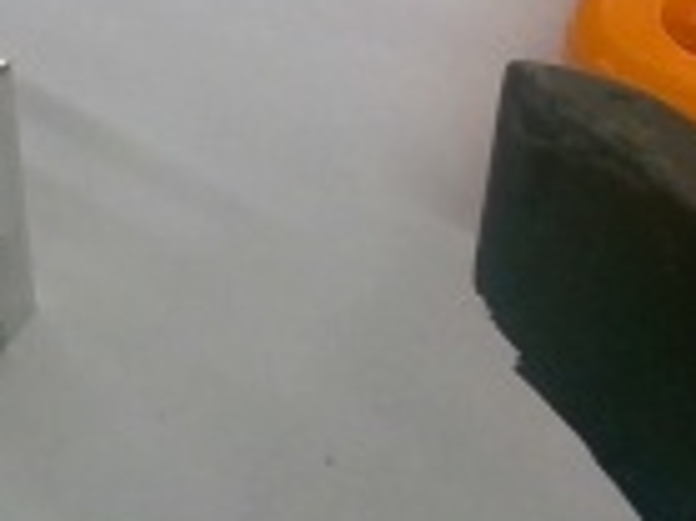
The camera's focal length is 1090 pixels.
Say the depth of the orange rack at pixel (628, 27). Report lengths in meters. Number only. 0.208
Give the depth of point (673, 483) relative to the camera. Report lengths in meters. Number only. 0.090
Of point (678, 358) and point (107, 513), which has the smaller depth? point (678, 358)
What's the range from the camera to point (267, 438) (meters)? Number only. 0.206
